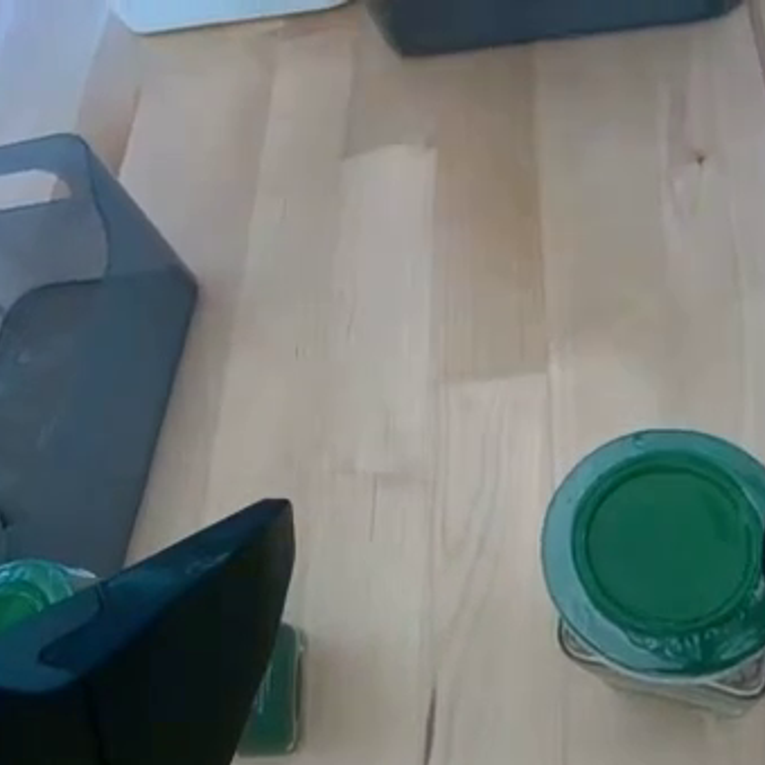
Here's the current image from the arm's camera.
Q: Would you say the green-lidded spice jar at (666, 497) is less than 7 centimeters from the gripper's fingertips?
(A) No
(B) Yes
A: (B) Yes
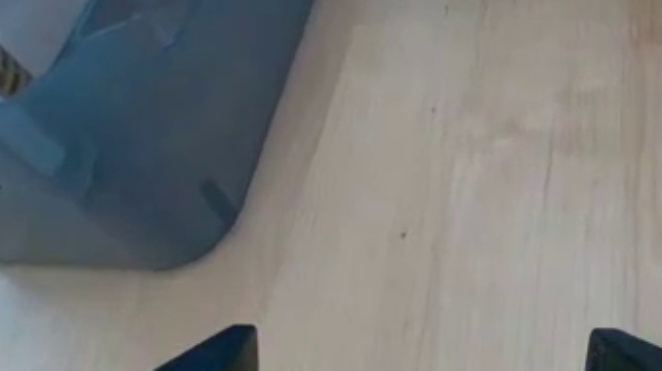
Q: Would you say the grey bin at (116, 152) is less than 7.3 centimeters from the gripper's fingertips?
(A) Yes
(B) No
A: (B) No
